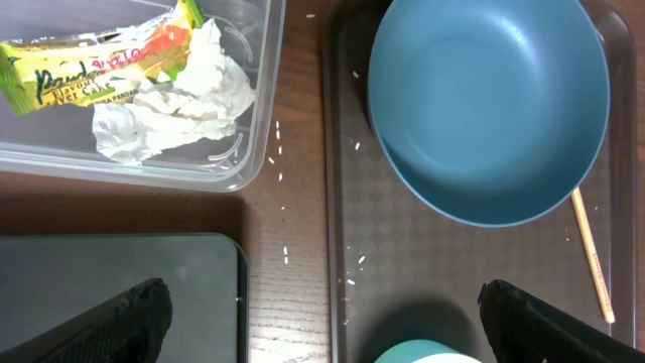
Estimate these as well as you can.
gripper close to the white tissue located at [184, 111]: should it move right or left to back off? Format: JSON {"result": "right"}
Which direction, right or left, takes the gripper farther from the brown tray located at [404, 293]? Format: JSON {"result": "left"}
Does the brown tray located at [404, 293] need to move down or up in the image so that it reaches the white tissue? Format: JSON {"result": "up"}
